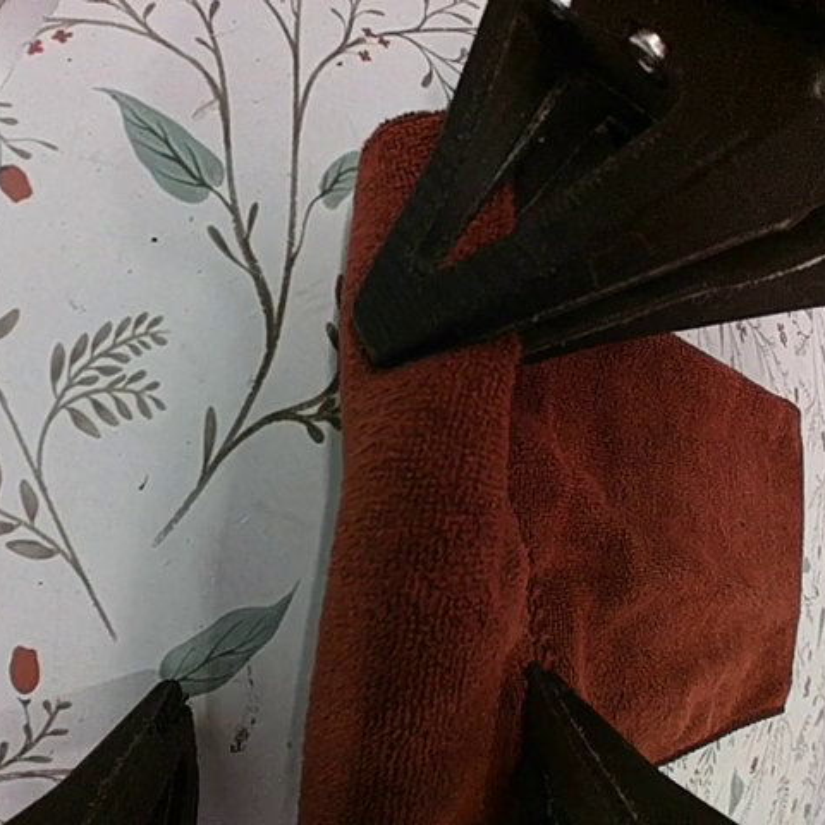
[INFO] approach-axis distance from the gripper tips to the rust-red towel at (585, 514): 6 cm
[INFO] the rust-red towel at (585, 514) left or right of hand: right
